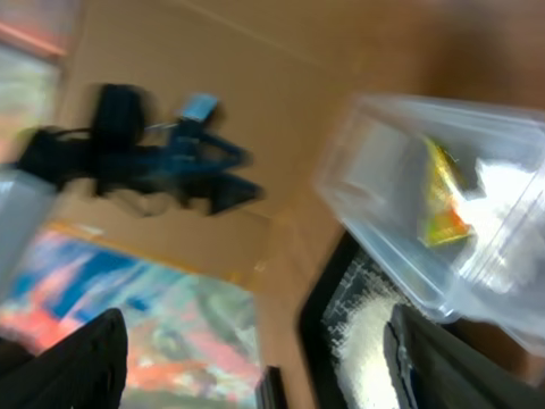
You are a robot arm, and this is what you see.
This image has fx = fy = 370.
| depth diff pixel (143, 365) - pixel (487, 277) | 69.5 cm |
| estimated depth of pixel (31, 165) | 38.9 cm |
| greater camera distance (pixel (529, 220), pixel (317, 36)) | Pixel (317, 36) |
| dist pixel (143, 365) to pixel (529, 220) | 100.4 cm |
| pixel (360, 176) depth (from camera) | 50.7 cm |
| Euclidean pixel (317, 36)–pixel (360, 176) | 46.6 cm |
| pixel (48, 38) depth value | 76.2 cm |
